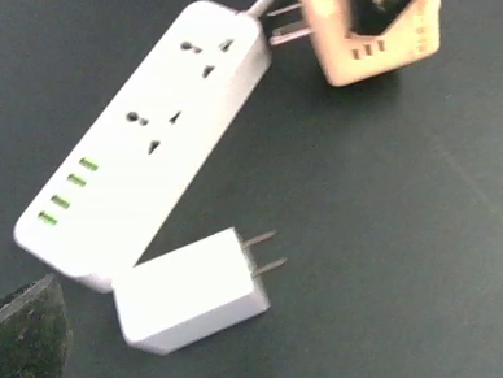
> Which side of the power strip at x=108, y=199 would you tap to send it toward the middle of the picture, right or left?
left
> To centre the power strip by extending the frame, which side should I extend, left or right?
left
